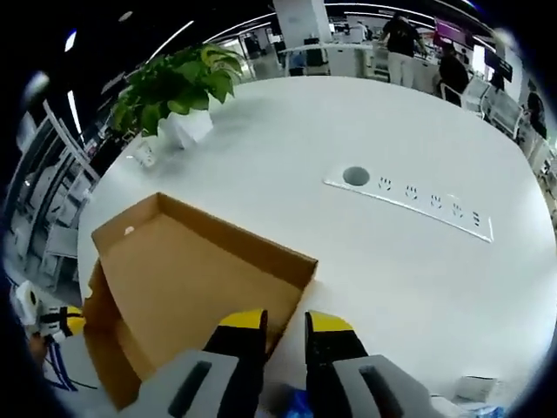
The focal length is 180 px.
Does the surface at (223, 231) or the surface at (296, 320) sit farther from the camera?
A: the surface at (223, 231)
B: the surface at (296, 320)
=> A
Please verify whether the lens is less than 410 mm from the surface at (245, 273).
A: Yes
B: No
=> A
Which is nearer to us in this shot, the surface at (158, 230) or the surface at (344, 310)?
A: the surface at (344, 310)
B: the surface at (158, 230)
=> A
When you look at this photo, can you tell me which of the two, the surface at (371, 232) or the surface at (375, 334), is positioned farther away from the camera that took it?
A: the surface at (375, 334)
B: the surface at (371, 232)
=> B
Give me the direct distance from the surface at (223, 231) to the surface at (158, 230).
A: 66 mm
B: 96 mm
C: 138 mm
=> C
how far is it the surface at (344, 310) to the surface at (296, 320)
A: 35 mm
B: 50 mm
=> B
